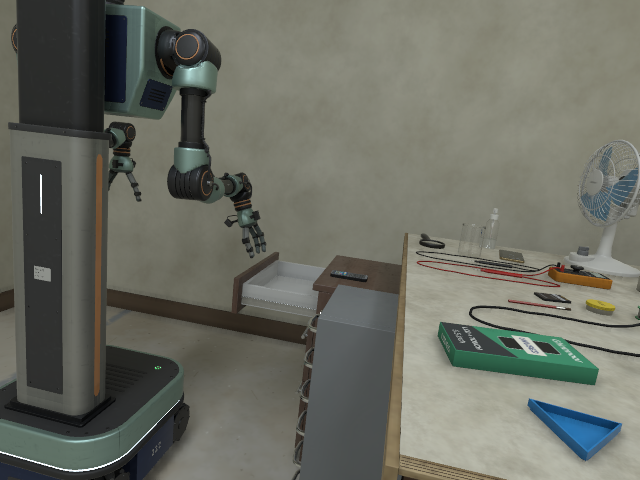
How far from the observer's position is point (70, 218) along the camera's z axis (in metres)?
0.973

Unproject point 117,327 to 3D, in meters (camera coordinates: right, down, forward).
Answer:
(-1.035, 0.447, 2.181)

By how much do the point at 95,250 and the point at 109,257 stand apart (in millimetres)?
1511

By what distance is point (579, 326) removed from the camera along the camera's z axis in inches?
30.93

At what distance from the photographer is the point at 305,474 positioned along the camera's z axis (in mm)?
1027

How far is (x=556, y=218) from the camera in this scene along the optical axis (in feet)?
6.184

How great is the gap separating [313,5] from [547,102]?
3.659 ft

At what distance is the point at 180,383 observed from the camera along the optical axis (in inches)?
52.65

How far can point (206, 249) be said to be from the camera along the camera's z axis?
7.417 ft

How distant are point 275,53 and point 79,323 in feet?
4.954

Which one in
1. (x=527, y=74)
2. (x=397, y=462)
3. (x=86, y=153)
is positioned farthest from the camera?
(x=527, y=74)

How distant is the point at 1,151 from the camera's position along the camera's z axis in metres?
2.093

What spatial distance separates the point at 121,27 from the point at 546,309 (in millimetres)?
1137

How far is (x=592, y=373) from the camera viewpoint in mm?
556

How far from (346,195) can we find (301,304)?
865 mm

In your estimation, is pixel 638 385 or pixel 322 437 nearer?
pixel 638 385

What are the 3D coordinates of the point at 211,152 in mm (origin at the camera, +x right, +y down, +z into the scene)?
(-550, -444, 2163)

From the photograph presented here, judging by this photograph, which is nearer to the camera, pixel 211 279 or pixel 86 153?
pixel 86 153

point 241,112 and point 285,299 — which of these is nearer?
point 285,299

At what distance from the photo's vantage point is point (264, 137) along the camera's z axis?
2.094 metres

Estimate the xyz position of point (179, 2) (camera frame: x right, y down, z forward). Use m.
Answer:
(-0.680, -1.150, 2.067)

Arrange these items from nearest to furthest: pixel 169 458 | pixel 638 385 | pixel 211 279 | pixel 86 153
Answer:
pixel 638 385 → pixel 86 153 → pixel 169 458 → pixel 211 279

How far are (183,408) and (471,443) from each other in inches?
47.78
